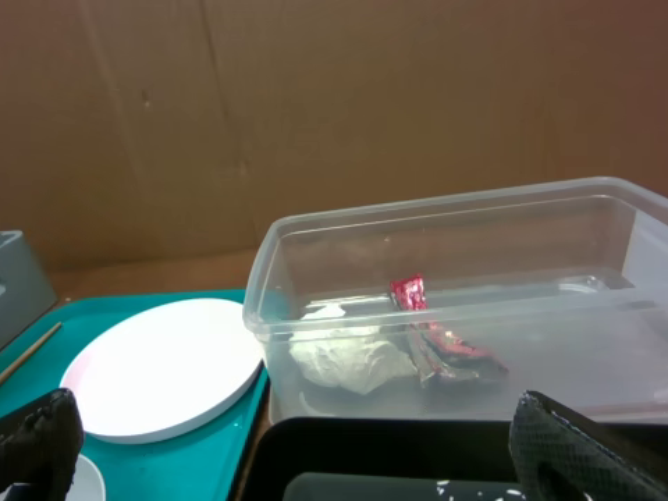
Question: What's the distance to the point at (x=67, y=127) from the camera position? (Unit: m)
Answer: ~0.573 m

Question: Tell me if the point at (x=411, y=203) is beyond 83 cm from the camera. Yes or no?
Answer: no

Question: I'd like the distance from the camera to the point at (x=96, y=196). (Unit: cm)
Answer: ~61.7 cm

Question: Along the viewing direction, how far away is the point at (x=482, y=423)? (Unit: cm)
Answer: ~26.8 cm

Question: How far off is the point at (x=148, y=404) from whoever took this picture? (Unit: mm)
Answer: ~364 mm

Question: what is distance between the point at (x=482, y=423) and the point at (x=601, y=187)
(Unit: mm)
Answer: ~260 mm

